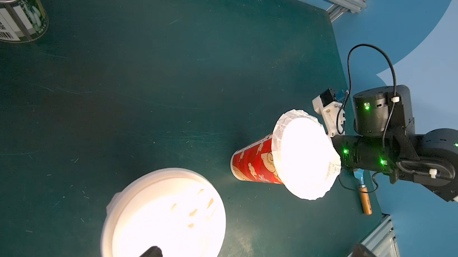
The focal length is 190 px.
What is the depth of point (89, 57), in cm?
27.1
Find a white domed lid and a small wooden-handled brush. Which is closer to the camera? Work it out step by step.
White domed lid: at (165, 227), depth ≈ 14.0 cm
Small wooden-handled brush: at (365, 197), depth ≈ 57.1 cm
Depths: 14.0 < 57.1
Closer to the camera: white domed lid
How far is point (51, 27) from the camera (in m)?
0.25
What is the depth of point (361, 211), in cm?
58.3
